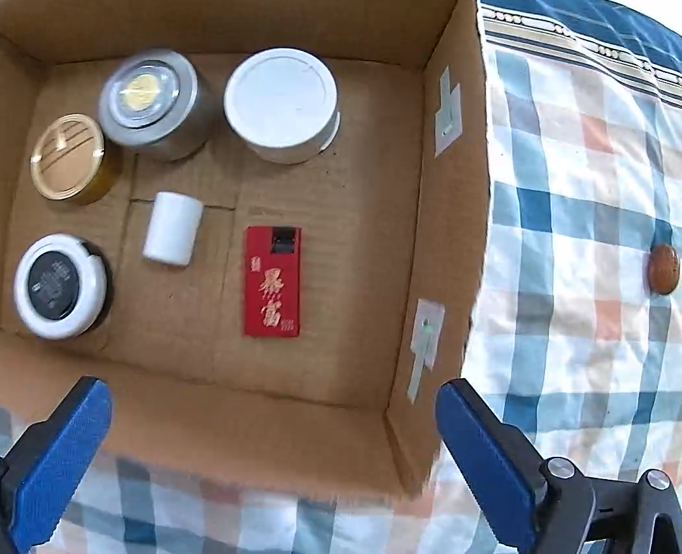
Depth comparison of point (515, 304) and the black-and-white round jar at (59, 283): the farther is point (515, 304).
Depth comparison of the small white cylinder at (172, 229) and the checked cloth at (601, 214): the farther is the checked cloth.
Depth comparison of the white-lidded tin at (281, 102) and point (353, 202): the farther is point (353, 202).
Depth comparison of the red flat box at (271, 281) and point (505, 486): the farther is the red flat box at (271, 281).
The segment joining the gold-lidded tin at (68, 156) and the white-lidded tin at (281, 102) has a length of 0.150 m.
